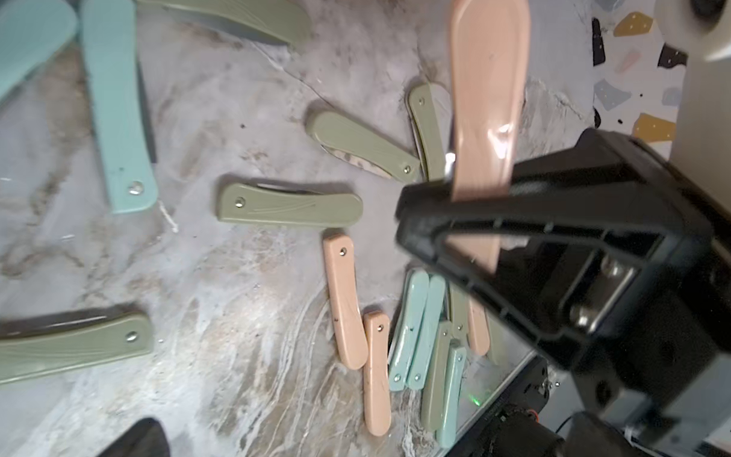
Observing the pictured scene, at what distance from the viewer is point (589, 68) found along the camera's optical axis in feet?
1.527

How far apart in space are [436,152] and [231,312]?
0.613ft

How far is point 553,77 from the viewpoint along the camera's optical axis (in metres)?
0.422

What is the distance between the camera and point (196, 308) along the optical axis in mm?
237

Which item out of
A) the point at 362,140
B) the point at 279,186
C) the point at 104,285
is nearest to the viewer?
the point at 104,285

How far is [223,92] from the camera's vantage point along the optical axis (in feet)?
0.728

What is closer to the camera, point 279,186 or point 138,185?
point 138,185

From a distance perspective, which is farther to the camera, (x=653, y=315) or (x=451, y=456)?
(x=451, y=456)

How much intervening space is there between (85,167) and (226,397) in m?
0.150

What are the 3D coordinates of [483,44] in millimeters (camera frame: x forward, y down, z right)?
(112, -49, 33)

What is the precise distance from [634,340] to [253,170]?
0.200 m

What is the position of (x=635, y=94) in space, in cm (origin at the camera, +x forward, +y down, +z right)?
(48.7, -15.4, 33.0)

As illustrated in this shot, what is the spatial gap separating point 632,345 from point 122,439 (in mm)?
147

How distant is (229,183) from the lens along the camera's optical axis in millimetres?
234

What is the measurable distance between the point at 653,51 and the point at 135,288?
1.824 ft

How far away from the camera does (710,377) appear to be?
0.370 ft

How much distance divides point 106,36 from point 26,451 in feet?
0.614

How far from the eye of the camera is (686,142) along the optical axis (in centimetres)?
13.8

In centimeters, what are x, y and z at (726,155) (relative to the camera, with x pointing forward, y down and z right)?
(12.2, -2.1, 11.0)

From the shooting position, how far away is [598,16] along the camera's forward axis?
48.2 cm

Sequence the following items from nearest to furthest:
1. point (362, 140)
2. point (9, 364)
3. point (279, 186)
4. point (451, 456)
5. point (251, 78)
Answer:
point (9, 364), point (251, 78), point (279, 186), point (362, 140), point (451, 456)

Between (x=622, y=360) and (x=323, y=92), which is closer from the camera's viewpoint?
(x=622, y=360)

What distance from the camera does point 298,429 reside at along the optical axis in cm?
29.9
